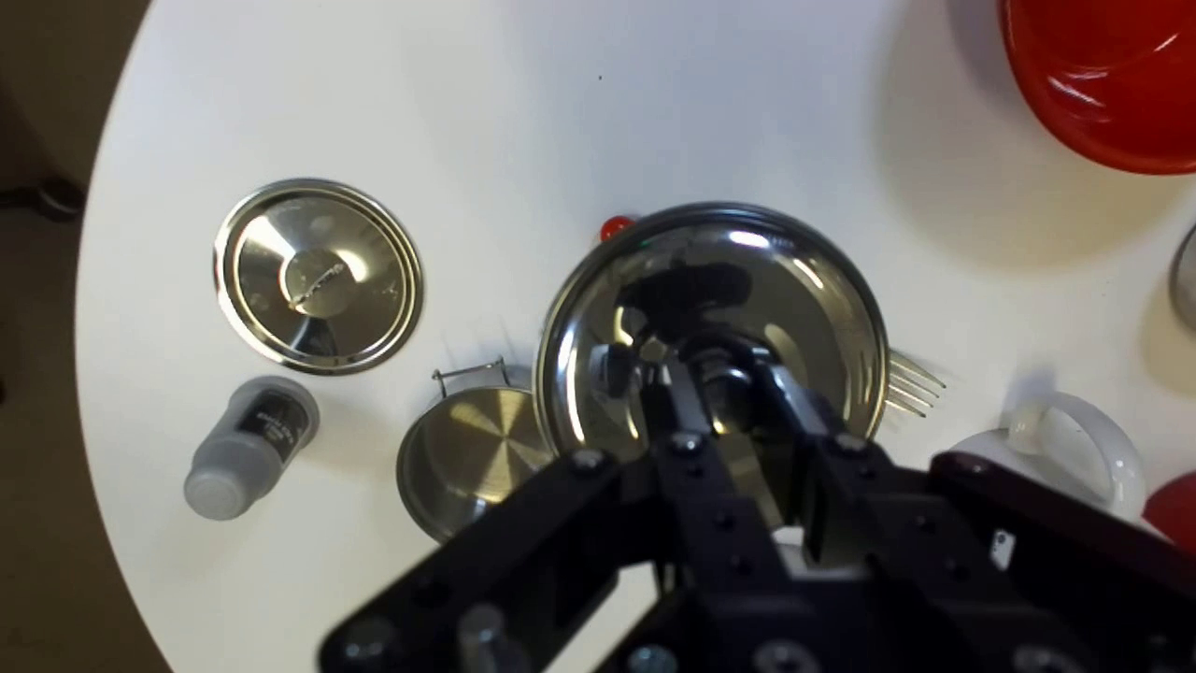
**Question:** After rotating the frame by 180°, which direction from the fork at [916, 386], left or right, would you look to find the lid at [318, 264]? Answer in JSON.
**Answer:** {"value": "right"}

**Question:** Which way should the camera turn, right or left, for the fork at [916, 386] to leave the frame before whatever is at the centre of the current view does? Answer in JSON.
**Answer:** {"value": "left"}

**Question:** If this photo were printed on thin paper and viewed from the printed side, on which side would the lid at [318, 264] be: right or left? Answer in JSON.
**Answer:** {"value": "left"}

